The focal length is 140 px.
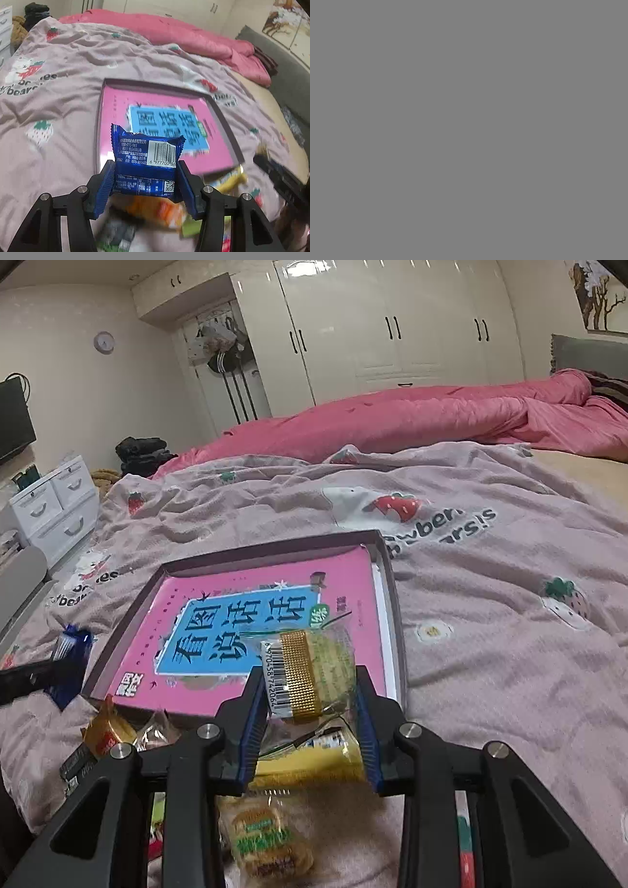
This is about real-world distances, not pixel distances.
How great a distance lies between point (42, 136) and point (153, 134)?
0.208 m

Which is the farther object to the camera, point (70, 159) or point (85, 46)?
point (85, 46)

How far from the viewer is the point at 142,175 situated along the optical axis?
104 millimetres

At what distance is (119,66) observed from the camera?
36.5 cm

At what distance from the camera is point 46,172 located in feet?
0.474

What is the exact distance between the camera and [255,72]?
0.928 metres

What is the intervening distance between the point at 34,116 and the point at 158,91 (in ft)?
0.966

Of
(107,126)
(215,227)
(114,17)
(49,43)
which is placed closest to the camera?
(215,227)

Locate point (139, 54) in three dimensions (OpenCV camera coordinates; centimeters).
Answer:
(-5.0, -24.6, 42.4)

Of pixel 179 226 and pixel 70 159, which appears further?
pixel 70 159

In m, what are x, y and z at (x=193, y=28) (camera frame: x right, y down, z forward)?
(0.426, -1.042, 1.142)

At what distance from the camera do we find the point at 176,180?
103mm

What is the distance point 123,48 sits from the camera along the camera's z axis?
0.413 metres

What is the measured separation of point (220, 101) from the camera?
41.0 cm

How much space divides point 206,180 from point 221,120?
0.593 feet

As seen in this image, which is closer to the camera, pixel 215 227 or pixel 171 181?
pixel 215 227

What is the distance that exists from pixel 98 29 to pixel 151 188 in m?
0.597

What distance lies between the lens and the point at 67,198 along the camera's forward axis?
61 mm

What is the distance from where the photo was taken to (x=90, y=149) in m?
0.199

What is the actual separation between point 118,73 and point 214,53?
74.0cm

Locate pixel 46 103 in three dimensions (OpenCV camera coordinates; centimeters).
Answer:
(-21.1, -4.5, 20.3)

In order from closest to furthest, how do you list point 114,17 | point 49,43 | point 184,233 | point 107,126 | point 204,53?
point 184,233
point 107,126
point 49,43
point 114,17
point 204,53

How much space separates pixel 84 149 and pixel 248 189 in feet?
1.166
